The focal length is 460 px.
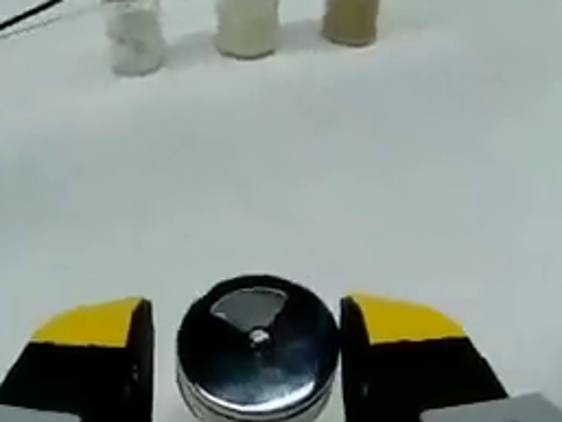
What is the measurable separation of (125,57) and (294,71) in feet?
0.446

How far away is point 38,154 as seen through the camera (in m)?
0.277

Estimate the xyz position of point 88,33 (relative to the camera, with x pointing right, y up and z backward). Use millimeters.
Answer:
(-184, 162, -386)

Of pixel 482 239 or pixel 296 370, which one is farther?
pixel 482 239

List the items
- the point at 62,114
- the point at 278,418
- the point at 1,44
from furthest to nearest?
the point at 1,44
the point at 62,114
the point at 278,418

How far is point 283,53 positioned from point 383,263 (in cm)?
21.8

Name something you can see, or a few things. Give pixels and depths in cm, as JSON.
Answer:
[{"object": "seasoning bottle", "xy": [256, 348], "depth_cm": 10.5}]

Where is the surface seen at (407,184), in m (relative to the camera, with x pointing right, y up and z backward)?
(0.079, 0.014, -0.282)

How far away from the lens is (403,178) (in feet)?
0.940

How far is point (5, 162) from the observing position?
268mm

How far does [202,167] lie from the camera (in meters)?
0.283

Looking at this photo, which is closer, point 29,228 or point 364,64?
point 29,228

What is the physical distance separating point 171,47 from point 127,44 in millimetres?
60

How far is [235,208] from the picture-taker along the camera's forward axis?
0.263 meters

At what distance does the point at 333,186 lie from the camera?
27.8 centimetres

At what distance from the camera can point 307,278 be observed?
0.773 feet

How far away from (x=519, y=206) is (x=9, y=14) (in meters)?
0.518

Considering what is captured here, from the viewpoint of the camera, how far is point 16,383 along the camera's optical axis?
0.237ft
